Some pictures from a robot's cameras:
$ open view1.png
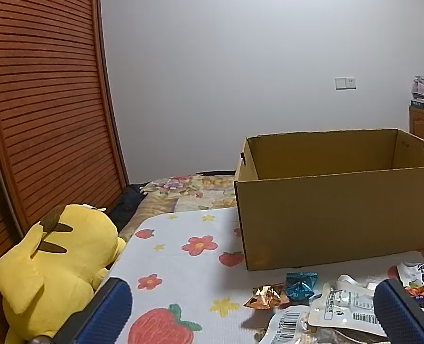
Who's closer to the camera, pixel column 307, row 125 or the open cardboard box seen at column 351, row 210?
The open cardboard box seen at column 351, row 210.
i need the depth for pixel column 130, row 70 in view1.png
213.7 cm.
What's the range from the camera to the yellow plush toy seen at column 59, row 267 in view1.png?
57.5 cm.
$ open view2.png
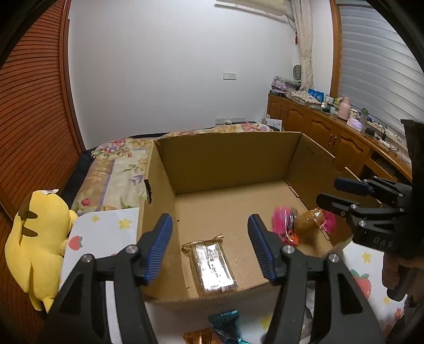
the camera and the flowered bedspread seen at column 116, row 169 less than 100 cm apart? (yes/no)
Yes.
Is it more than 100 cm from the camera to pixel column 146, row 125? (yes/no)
Yes.
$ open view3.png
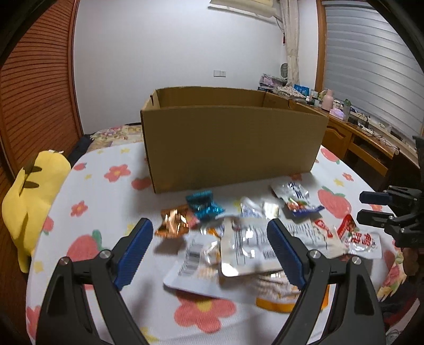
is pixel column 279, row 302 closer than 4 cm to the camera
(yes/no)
No.
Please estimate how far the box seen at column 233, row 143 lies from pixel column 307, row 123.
13.0 cm.
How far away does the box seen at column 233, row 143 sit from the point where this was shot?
20.6 cm.
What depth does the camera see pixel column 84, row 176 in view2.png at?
68.3 cm.
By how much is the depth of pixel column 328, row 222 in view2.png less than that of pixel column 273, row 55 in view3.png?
159.8 cm.
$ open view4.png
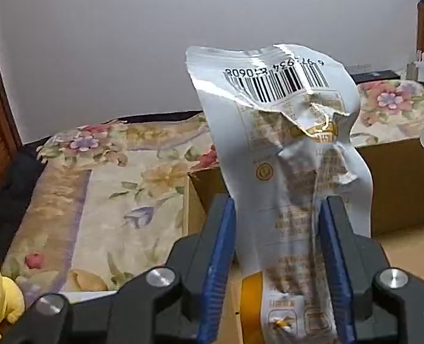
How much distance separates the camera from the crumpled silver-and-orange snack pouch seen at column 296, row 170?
11.5 cm.
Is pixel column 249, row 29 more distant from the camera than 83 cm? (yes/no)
Yes.
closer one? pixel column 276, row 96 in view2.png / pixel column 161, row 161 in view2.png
Pixel column 161, row 161 in view2.png.
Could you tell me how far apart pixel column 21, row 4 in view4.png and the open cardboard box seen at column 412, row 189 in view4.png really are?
204.5 cm.
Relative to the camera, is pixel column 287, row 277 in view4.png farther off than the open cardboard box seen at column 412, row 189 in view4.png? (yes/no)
No.
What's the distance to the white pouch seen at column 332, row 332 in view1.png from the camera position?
19.3 cm.
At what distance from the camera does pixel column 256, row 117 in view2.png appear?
213.2 cm.
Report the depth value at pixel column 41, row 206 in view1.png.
74.8 cm.
